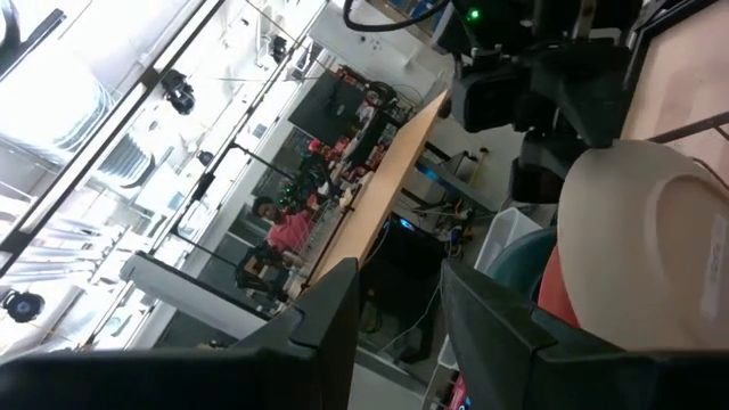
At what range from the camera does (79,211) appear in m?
3.142

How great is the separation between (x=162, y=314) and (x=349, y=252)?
357.5cm

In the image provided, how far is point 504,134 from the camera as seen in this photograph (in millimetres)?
2984

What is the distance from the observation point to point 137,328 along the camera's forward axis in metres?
4.302

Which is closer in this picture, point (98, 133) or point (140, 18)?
point (98, 133)

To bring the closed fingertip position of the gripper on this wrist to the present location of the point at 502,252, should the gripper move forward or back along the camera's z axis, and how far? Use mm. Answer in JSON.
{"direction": "forward", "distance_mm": 255}

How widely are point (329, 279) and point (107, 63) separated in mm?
3317

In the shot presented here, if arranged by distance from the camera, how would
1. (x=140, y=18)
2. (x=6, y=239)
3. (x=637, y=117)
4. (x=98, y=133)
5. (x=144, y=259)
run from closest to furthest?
(x=637, y=117) → (x=144, y=259) → (x=6, y=239) → (x=98, y=133) → (x=140, y=18)

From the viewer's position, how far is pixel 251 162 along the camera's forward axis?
11.187 ft

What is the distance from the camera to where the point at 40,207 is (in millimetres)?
2095

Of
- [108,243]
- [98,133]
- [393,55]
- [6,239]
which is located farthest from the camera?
[393,55]

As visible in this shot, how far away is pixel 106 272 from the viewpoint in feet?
12.485

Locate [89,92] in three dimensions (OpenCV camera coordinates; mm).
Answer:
(-1784, -741, 2339)

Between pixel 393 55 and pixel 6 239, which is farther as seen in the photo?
pixel 393 55

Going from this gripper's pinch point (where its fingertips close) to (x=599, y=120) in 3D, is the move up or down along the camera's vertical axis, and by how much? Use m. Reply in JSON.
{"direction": "up", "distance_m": 0.072}

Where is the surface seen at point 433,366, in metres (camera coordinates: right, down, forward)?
(0.378, 0.908, 2.117)

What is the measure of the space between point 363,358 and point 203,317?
872 millimetres

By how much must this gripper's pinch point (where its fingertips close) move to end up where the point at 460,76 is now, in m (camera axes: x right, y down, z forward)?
(0.069, -0.131, 0.203)

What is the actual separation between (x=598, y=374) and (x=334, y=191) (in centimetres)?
308.6

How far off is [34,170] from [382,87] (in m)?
2.394

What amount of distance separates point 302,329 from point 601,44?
27.9cm

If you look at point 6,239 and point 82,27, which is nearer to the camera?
point 6,239

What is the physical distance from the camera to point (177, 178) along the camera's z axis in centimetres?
380.5

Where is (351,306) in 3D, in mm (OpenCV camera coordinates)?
(-4, 22, 81)

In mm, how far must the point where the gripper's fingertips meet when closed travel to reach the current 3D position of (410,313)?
2339

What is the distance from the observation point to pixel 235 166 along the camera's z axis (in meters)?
3.355

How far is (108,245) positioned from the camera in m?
3.646
